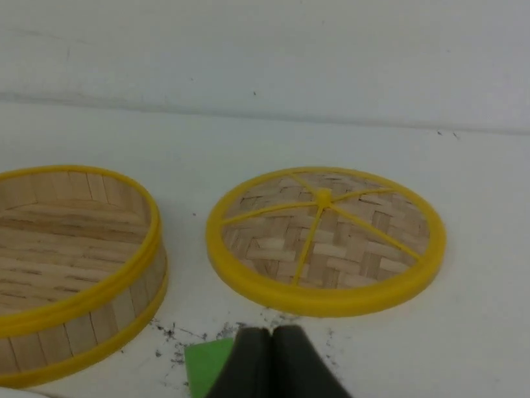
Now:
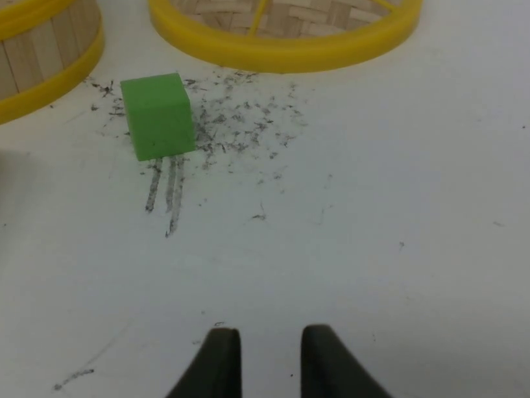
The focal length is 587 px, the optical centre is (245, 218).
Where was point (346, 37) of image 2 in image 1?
[377, 289]
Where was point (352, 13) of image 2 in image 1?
[382, 263]
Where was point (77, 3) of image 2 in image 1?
[149, 265]
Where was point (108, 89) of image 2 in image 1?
[171, 333]
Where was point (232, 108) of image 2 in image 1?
hidden
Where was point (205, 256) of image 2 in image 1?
out of view
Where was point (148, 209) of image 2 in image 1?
out of view
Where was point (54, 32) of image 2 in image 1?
[129, 293]
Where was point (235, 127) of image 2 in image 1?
hidden
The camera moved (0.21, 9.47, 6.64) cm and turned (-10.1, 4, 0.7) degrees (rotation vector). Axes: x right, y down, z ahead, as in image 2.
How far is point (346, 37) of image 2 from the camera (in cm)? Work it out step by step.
Match in image 1: (377, 289)
Lens distortion: small
Without the rotation = (377, 289) rotated by (10.1, -4, -0.7) degrees = (334, 184)
Disparity in y = 184 - 37 = 147 px
Pixels from centre = 184 - 218 = -34 px
Depth = (focal length · move down - pixels from centre · move ahead) / disparity = (587 · 9.47 - (-34) · 6.64) / 147 = (5558.89 - (-225.76)) / 147 = 5784.65 / 147 = 39.4 cm
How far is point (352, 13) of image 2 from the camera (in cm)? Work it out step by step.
Match in image 1: (382, 263)
Lens distortion: small
Without the rotation = (382, 263) rotated by (10.1, -4, -0.7) degrees = (339, 158)
Disparity in y = 158 - 13 = 145 px
Pixels from centre = 158 - 218 = -60 px
Depth = (focal length · move down - pixels from centre · move ahead) / disparity = (587 · 9.47 - (-60) · 6.64) / 145 = (5558.89 - (-398.4)) / 145 = 5957.29 / 145 = 41.1 cm
